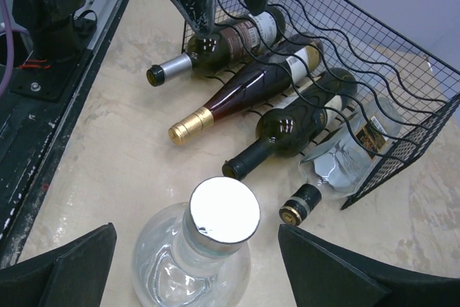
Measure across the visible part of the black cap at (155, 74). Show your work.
True size ~ 3.0 cm
Edge pixels: (152, 65), (159, 85)
Size in the image = sqrt((159 - 152)**2 + (85 - 65)**2) = 21 px
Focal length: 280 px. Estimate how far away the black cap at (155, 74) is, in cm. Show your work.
Depth = focal length * true size / size in the image = 280 * 3.0 / 21 = 40.0 cm
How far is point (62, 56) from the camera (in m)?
0.449
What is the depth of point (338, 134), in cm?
39.4
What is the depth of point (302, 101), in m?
0.402
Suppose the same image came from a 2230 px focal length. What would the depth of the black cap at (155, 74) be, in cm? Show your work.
Depth = focal length * true size / size in the image = 2230 * 3.0 / 21 = 318.6 cm
